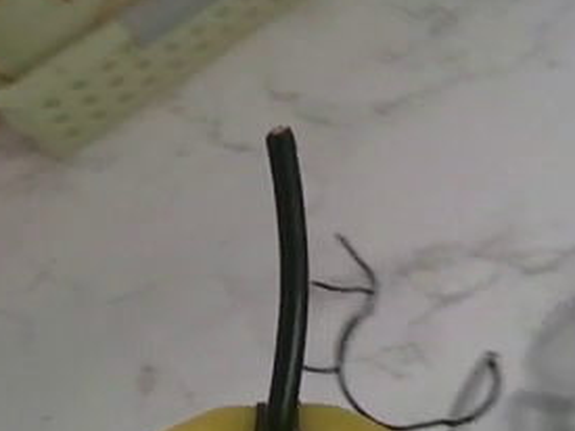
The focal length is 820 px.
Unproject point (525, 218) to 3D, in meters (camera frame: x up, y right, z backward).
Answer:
(-0.001, 0.109, -0.376)

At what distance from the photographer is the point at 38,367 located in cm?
36.6

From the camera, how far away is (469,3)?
0.417 m

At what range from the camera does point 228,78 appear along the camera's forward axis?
410mm

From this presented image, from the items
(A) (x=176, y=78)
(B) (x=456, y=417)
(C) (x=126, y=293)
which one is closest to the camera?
(B) (x=456, y=417)

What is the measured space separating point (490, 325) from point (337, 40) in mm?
160

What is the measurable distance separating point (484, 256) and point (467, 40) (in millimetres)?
112

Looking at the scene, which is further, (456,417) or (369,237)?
(369,237)

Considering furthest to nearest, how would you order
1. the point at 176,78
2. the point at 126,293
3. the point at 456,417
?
the point at 176,78 → the point at 126,293 → the point at 456,417

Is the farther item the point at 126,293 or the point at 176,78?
the point at 176,78

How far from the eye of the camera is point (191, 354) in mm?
364

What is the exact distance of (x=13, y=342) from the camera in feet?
1.217

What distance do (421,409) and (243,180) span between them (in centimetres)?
13.2

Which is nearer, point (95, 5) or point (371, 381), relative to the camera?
point (371, 381)

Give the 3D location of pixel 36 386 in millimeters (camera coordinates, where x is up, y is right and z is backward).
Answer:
(-76, -112, -363)

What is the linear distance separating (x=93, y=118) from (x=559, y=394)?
241 mm

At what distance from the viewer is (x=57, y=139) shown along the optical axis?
14.65 inches

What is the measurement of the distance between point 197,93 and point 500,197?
156 mm

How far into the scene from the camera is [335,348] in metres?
0.361

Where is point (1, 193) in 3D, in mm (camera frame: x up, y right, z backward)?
(11, -140, -396)

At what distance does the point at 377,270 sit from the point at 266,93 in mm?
105

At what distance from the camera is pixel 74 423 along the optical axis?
357 millimetres

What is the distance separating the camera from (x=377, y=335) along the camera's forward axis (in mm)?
362
